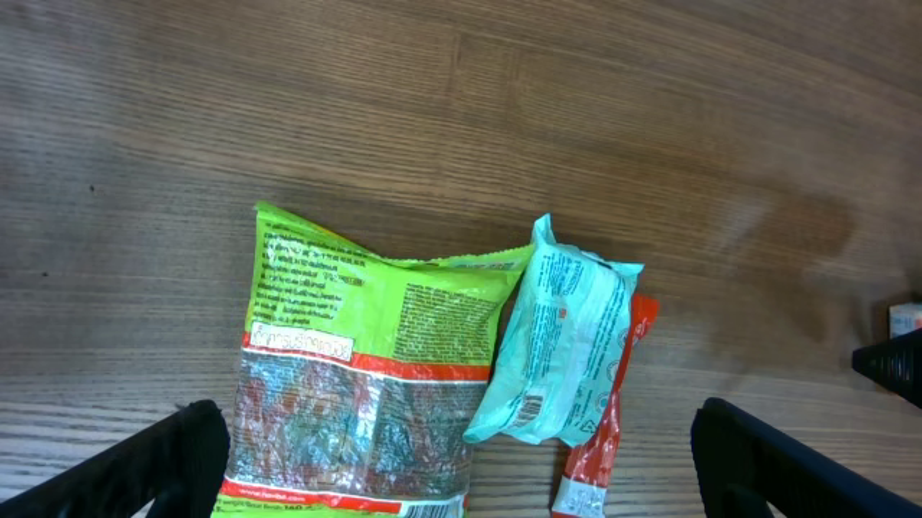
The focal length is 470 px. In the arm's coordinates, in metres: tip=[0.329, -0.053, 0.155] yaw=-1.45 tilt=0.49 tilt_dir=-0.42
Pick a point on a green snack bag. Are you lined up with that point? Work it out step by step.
Green snack bag: pixel (369, 331)
Spot straight below the gripper: (385, 318)
Error right in the image ≈ -0.007 m
Error up in the image ≈ -0.006 m
Image right, in the arm's axes = (cos(yaw), sin(yaw)) = (cos(-1.45), sin(-1.45)) = (0.121, -0.993)
Image up, in the arm's axes = (-sin(yaw), cos(yaw)) = (0.993, 0.121)
Move = error right · image right + error up · image up = -0.007 · (0.121, -0.993) + (-0.006) · (0.993, 0.121) = (-0.007, 0.006) m
New position = tip + move = (0.329, -0.053) + (-0.007, 0.006) = (0.322, -0.047) m
Distance to move = √((-0.007)² + 0.006²) = 0.009 m
Lined up (within 0.02 m)? 0.009 < 0.02, so yes
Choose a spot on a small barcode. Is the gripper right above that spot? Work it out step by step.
Small barcode: pixel (529, 409)
Spot straight below the gripper: (385, 318)
Error right in the image ≈ 0.075 m
Error up in the image ≈ -0.049 m
Image right, in the arm's axes = (cos(yaw), sin(yaw)) = (cos(-1.45), sin(-1.45)) = (0.121, -0.993)
Image up, in the arm's axes = (-sin(yaw), cos(yaw)) = (0.993, 0.121)
Move = error right · image right + error up · image up = 0.075 · (0.121, -0.993) + (-0.049) · (0.993, 0.121) = (-0.040, -0.080) m
New position = tip + move = (0.329, -0.053) + (-0.040, -0.080) = (0.289, -0.133) m
Distance to move = √((-0.040)² + (-0.080)²) = 0.089 m
Lined up (within 0.02 m)? 0.089 ≥ 0.02, so no
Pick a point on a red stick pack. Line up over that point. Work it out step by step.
Red stick pack: pixel (591, 461)
Spot straight below the gripper: (385, 318)
Error right in the image ≈ 0.127 m
Error up in the image ≈ -0.094 m
Image right, in the arm's axes = (cos(yaw), sin(yaw)) = (cos(-1.45), sin(-1.45)) = (0.121, -0.993)
Image up, in the arm's axes = (-sin(yaw), cos(yaw)) = (0.993, 0.121)
Move = error right · image right + error up · image up = 0.127 · (0.121, -0.993) + (-0.094) · (0.993, 0.121) = (-0.078, -0.137) m
New position = tip + move = (0.329, -0.053) + (-0.078, -0.137) = (0.251, -0.190) m
Distance to move = √((-0.078)² + (-0.137)²) = 0.158 m
Lined up already (within 0.02 m)? 0.158 ≥ 0.02, so no
